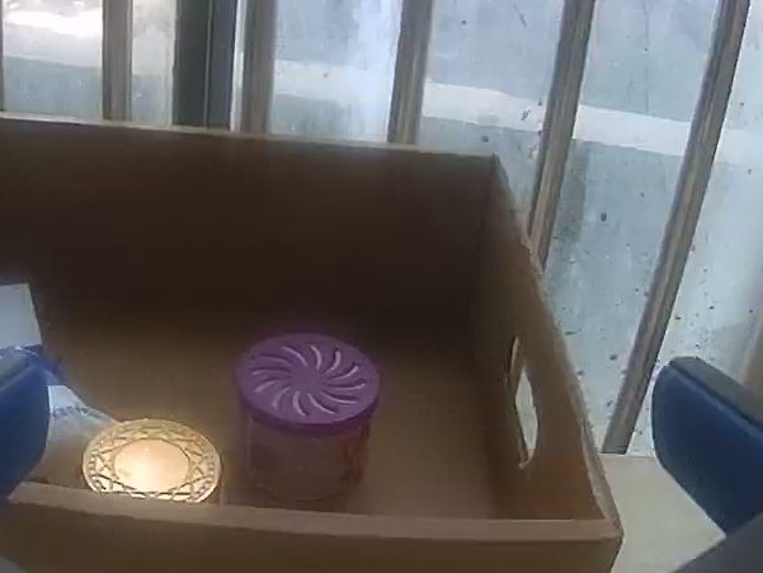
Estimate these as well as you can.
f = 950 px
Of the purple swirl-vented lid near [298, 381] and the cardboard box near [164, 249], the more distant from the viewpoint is the cardboard box.
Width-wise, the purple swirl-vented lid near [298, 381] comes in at 2.9 in.
